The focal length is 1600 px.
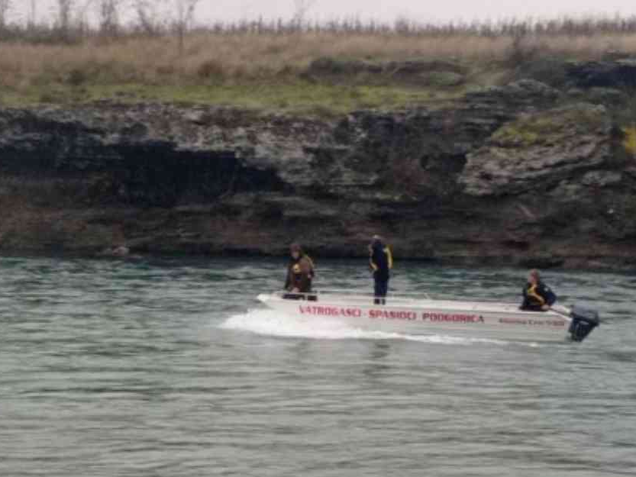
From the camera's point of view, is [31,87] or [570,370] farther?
[31,87]

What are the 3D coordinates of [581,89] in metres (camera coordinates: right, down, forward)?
(10.39, -5.87, 63.07)

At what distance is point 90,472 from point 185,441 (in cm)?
229

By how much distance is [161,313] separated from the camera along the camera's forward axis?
125 feet

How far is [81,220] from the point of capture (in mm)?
59085

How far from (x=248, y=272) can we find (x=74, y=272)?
5.44 m

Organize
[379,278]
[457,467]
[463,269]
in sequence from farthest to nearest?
[463,269]
[379,278]
[457,467]

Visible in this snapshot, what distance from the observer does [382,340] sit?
33751 mm

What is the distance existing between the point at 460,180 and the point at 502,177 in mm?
1709

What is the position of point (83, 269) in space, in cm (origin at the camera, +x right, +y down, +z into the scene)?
(-732, 98, 4993)

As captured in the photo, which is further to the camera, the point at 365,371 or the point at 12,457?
the point at 365,371

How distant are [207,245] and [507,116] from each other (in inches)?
476

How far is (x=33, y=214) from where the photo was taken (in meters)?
59.9

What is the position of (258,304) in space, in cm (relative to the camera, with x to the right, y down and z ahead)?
(-148, 163, 3975)

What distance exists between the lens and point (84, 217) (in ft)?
194

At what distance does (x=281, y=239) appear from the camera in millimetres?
57249

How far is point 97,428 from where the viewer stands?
22.8m

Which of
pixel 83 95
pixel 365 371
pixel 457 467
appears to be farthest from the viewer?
pixel 83 95

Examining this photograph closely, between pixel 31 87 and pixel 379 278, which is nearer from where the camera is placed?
pixel 379 278

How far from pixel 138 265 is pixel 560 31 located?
106 ft

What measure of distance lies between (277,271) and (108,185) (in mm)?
12288

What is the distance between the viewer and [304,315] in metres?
34.5

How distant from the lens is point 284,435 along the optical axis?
22.6m
